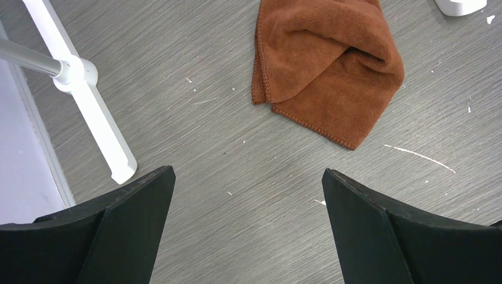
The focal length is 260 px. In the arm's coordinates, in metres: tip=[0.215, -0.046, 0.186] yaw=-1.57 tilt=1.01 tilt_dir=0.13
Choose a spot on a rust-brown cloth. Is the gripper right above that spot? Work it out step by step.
Rust-brown cloth: at (328, 73)
Where the gripper would land: (278, 175)
Offset right in the picture: about 0.064 m
Offset up in the picture: about 0.117 m
Picture right, in the arm's axes = (cos(yaw), sin(yaw)) = (cos(-1.57), sin(-1.57)) = (0.001, -1.000)
Picture up, in the arm's axes = (-sin(yaw), cos(yaw)) = (1.000, 0.001)
Move = offset right * picture right + offset up * picture up = 0.064 * (0.001, -1.000) + 0.117 * (1.000, 0.001) = (0.117, -0.064) m
New position = tip + move = (0.215, -0.046) + (0.117, -0.064) = (0.332, -0.110) m
Distance to move = sqrt(0.117^2 + (-0.064)^2) = 0.133 m
Lined up (within 0.02 m)? 0.133 >= 0.02, so no
